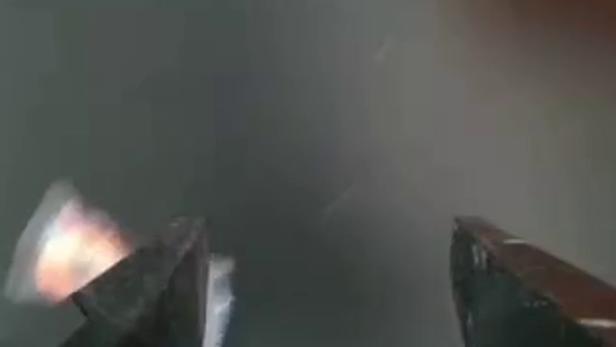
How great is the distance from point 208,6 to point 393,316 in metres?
0.123

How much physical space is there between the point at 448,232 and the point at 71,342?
168 mm

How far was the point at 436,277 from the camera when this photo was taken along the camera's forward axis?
21.5cm

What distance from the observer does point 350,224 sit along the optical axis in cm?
21.7

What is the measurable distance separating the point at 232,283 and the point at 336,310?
0.036 meters

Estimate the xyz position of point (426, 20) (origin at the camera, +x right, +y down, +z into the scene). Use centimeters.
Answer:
(4.1, -5.3, 22.1)

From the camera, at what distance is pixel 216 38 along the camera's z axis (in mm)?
221

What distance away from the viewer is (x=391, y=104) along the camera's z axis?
21.9 cm

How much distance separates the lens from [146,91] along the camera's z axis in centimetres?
22.0

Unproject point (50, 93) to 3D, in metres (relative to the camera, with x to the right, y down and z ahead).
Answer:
(-0.091, -0.028, 0.220)

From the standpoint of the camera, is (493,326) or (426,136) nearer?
(493,326)

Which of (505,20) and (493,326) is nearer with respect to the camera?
(493,326)

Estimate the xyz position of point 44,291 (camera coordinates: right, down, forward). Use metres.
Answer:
(-0.090, 0.040, 0.215)

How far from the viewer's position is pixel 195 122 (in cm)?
21.9

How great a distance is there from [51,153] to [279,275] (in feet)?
0.292

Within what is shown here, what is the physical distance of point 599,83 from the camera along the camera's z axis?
0.721 ft

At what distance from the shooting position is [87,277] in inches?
8.45

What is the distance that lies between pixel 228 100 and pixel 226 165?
2.2 cm

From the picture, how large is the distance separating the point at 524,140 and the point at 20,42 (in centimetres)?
17.8

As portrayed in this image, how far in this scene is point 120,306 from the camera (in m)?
0.071

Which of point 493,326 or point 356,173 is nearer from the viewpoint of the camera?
point 493,326
